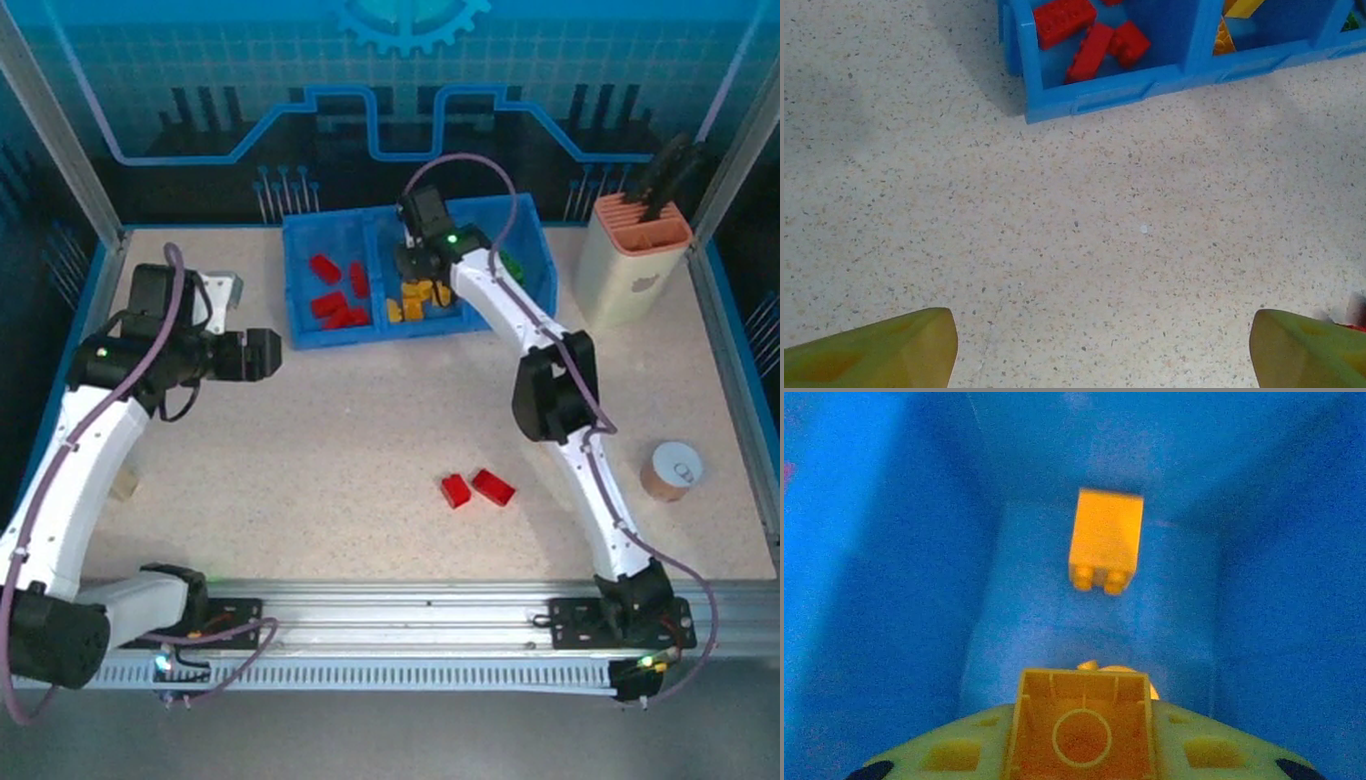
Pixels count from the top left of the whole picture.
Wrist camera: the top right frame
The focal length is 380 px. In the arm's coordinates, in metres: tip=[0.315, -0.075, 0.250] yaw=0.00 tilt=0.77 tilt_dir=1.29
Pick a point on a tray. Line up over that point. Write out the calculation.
Tray: at (1106, 93)
Where the gripper would land: (1029, 302)
Error right in the picture ~ 0.051 m
Error up in the picture ~ 0.172 m
Picture right, in the arm's axes = (cos(yaw), sin(yaw)) = (cos(0.00), sin(0.00)) = (1.000, 0.000)
Picture up, in the arm's axes = (-sin(yaw), cos(yaw)) = (0.000, 1.000)
Move = error right * picture right + error up * picture up = 0.051 * (1.000, 0.000) + 0.172 * (0.000, 1.000) = (0.051, 0.172) m
Goal = tip + move = (0.315, -0.075) + (0.051, 0.172) = (0.366, 0.097) m
Length of the move = sqrt(0.051**2 + 0.172**2) = 0.179 m
Lined up already (within 0.02 m)? 0.179 >= 0.02, so no
